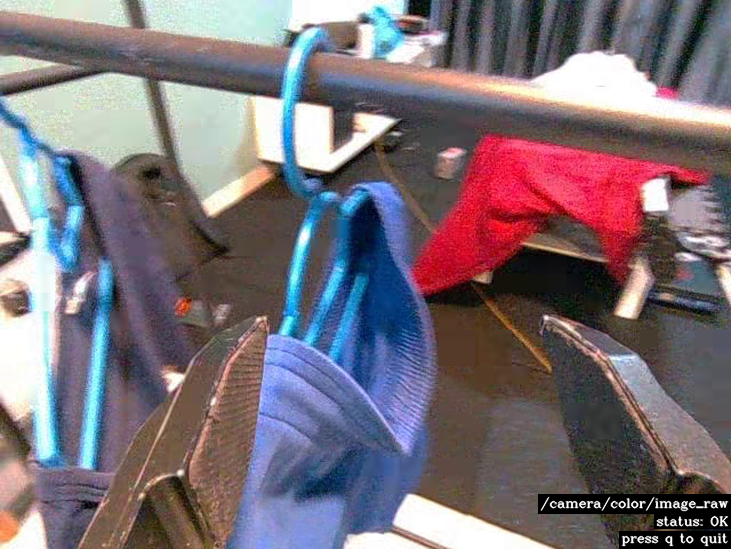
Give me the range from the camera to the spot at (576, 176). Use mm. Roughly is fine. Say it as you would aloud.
one thousand one hundred thirty-two millimetres
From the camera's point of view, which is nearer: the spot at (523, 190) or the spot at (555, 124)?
the spot at (555, 124)
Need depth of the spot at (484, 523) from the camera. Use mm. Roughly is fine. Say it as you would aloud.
eight hundred seventy-eight millimetres
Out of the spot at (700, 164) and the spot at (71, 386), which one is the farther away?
the spot at (71, 386)
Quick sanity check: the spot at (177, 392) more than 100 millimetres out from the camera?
no
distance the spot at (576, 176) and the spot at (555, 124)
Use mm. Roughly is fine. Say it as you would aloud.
one thousand ninety-two millimetres
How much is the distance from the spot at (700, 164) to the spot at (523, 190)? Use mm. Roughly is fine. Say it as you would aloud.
one thousand forty-three millimetres
